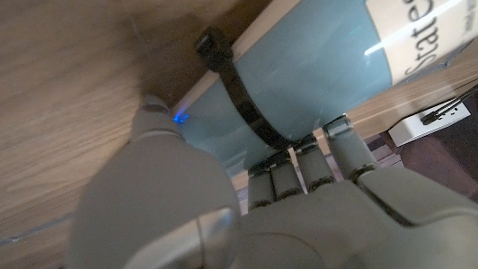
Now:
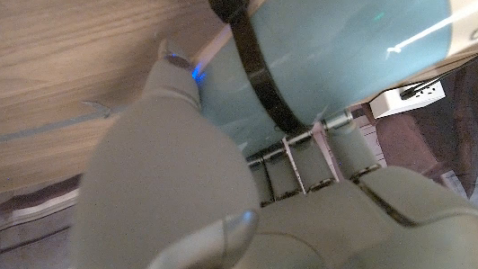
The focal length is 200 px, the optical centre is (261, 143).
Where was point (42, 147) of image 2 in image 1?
[63, 233]
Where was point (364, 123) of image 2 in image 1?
[387, 153]
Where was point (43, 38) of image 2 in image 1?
[64, 148]
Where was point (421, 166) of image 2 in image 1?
[461, 191]
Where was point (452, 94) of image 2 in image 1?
[477, 111]
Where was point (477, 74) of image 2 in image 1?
out of view
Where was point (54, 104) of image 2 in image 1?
[74, 197]
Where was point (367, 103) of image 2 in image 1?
[386, 132]
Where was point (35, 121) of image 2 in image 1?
[56, 214]
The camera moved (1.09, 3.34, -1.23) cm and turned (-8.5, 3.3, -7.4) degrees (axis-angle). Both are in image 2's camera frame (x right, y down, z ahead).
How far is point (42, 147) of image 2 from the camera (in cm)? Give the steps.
In image 1: (63, 233)
Lens distortion: small, but non-square pixels can throw off triangulation
Estimated depth ≈ 30.8 cm
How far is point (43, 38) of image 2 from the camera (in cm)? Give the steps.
In image 1: (64, 148)
Lens distortion: small, but non-square pixels can throw off triangulation
Estimated depth ≈ 14.3 cm
